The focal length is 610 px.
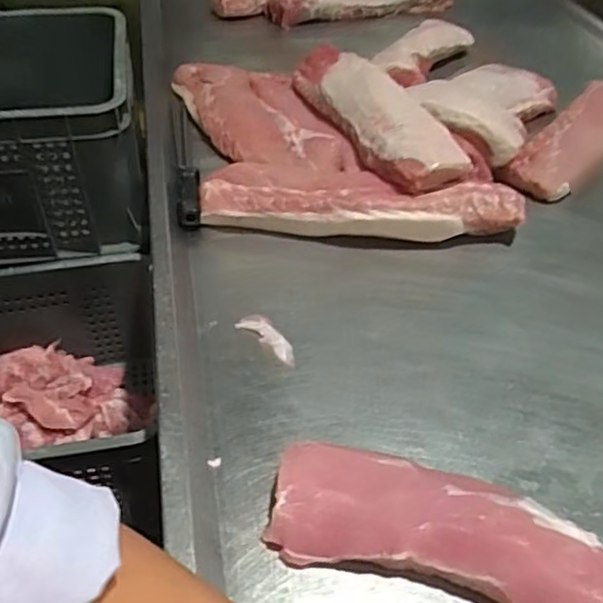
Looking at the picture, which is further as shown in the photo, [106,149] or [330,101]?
[330,101]

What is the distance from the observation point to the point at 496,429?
2.222 ft

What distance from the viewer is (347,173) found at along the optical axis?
3.063 ft

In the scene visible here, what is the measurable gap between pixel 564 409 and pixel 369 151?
0.467 meters

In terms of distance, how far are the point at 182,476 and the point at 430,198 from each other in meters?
0.529

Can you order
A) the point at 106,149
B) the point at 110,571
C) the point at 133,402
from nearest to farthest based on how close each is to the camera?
the point at 110,571 → the point at 106,149 → the point at 133,402

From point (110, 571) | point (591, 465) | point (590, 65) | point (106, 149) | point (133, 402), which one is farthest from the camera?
point (590, 65)

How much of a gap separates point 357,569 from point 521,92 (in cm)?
99.1

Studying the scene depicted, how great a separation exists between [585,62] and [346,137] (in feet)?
2.518

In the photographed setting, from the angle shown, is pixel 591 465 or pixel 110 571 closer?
pixel 110 571

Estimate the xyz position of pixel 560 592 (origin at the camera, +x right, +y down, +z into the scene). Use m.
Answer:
(0.213, 0.240, 0.499)

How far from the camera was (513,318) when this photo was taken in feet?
2.676

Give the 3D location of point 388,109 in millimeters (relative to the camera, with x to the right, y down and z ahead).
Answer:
(133, -295, 931)

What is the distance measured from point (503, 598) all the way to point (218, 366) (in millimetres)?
376

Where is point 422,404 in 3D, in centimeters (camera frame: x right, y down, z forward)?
(14.1, 12.0, 70.3)

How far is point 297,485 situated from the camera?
1.868ft

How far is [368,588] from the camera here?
0.547 meters

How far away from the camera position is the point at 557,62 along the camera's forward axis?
1.416m

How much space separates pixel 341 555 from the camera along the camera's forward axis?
1.762 ft

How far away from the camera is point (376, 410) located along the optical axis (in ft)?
2.267

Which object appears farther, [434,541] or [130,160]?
[130,160]

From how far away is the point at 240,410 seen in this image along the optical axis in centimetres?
67.1

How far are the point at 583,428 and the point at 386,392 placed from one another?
22.6cm
